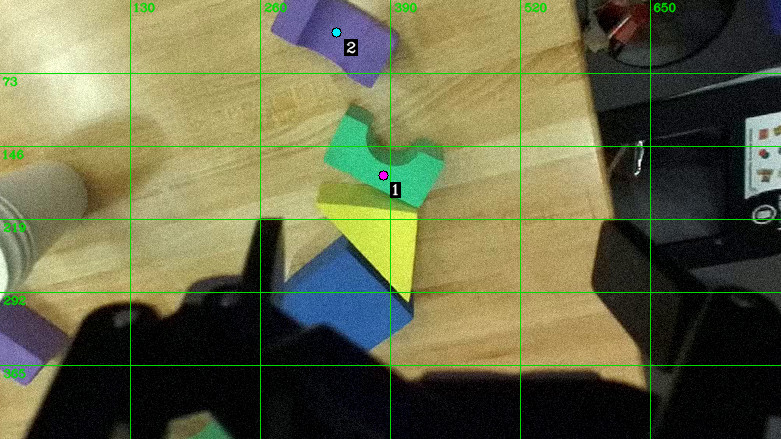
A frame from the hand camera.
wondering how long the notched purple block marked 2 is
It measures roughly 7.6 centimetres.

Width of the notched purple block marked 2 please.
It's about 3.8 centimetres across.

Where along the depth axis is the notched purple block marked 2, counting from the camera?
Close to 37.2 centimetres.

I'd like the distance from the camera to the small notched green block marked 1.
Roughly 38.6 centimetres from the viewpoint.

